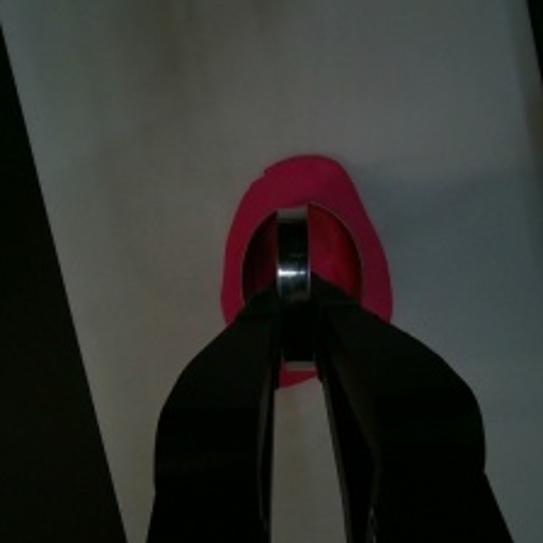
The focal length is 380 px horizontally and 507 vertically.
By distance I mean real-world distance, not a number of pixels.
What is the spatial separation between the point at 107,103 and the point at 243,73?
7.0cm

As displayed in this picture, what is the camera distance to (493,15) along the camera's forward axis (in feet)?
0.561

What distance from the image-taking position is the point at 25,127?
0.193 metres

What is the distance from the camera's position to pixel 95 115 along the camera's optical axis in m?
0.189

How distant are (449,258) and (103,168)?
177 millimetres

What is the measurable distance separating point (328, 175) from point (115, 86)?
0.111 m

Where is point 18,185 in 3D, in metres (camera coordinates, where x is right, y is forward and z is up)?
(-0.133, 0.197, 0.034)

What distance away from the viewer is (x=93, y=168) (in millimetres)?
193

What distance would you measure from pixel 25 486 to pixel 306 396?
6.50 inches

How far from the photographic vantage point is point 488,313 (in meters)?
0.186

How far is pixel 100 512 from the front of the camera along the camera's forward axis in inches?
8.43

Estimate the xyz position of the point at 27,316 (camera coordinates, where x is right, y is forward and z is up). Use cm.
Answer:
(-13.2, 20.4, -1.8)

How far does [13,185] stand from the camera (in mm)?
197

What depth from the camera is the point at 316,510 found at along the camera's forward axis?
20.4 centimetres

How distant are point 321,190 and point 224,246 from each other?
2.14 inches

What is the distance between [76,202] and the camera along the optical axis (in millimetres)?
195

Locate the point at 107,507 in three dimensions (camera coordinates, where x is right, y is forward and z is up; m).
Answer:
(-0.092, 0.213, -0.099)

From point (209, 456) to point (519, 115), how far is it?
0.603 feet
